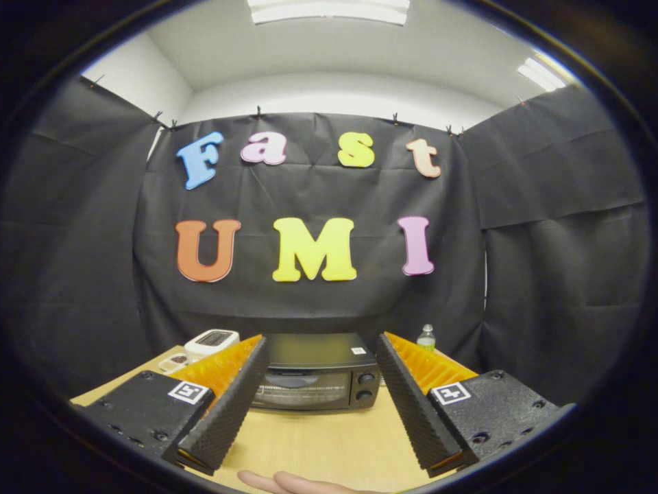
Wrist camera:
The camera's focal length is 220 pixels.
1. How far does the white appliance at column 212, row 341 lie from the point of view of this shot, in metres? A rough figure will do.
It's 0.53 m away.
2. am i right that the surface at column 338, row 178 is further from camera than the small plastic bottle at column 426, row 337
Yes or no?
yes
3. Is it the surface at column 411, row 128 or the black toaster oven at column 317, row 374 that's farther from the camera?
The surface at column 411, row 128 is the more distant one.
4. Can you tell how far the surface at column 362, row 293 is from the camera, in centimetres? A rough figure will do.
Roughly 87 cm.
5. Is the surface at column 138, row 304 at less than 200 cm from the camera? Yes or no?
yes
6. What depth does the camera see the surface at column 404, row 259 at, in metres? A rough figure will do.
The depth is 0.92 m.
